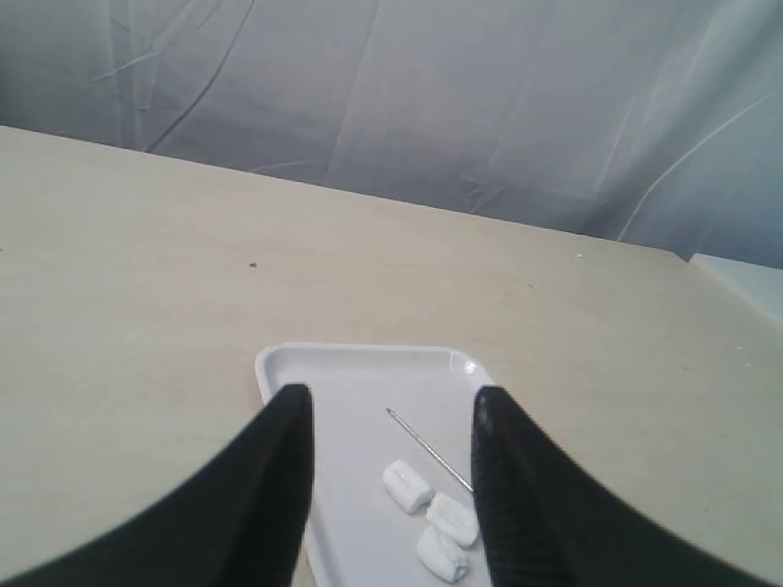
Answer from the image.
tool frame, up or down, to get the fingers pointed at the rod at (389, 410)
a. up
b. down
b

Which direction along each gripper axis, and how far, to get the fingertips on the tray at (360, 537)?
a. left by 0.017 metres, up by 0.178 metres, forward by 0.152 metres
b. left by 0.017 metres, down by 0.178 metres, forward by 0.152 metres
b

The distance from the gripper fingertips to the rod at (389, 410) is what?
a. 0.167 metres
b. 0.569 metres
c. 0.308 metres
c

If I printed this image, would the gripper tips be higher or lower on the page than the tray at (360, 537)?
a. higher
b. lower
a

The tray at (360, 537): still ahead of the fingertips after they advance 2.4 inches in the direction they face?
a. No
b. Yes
b

